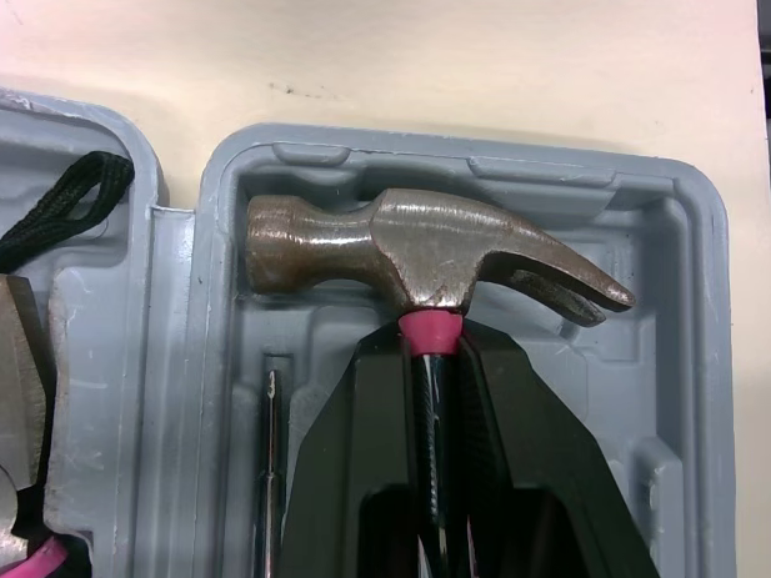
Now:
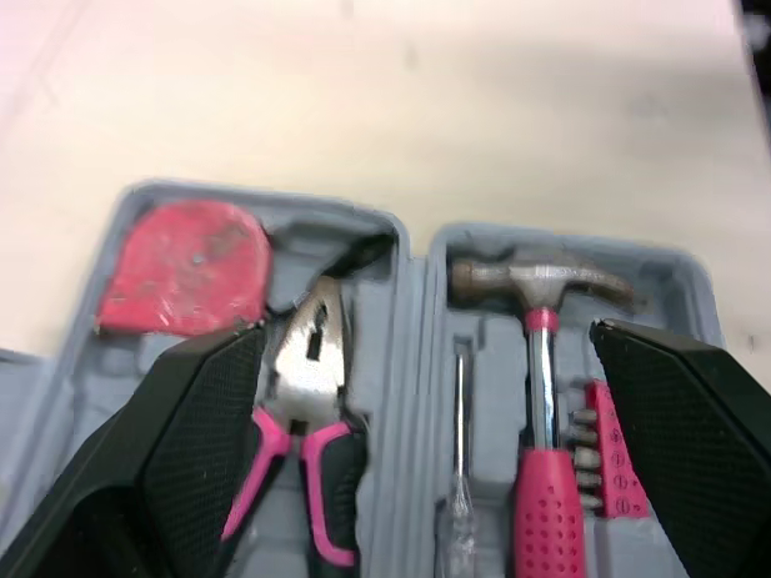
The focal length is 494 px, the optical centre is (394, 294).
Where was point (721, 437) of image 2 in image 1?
on the gripper
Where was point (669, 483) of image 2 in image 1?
on the gripper
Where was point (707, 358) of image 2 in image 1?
on the gripper
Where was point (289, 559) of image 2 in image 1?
out of view
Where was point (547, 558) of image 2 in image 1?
out of view
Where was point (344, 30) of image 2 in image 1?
out of view
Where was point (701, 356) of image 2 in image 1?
on the gripper
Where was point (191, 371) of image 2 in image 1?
on the gripper
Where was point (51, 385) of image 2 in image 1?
out of view
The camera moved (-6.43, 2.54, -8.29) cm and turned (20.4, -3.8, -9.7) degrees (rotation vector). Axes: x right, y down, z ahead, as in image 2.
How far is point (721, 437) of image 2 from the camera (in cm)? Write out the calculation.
Same point in image 1: it moves with the camera, so can't triangulate
Estimated depth: about 6.3 cm
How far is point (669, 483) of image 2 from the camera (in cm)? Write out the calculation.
Same point in image 1: it moves with the camera, so can't triangulate
Estimated depth: about 7.5 cm
